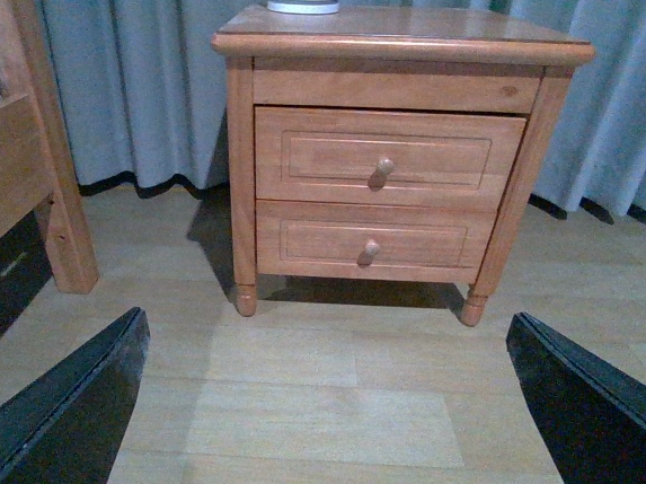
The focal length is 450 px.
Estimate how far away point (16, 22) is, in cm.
56.3
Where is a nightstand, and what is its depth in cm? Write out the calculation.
Pixel: (390, 130)
Edges: (229, 156), (538, 170)
Apparent size = √((538 − 229)² + (170 − 156)²) = 309 px
Actual size ≈ 41.8 cm
Depth = focal length × actual size ÷ apparent size = 450 × 41.8 ÷ 309 = 60.9 cm
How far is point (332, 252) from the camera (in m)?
0.697
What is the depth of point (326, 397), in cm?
65.9
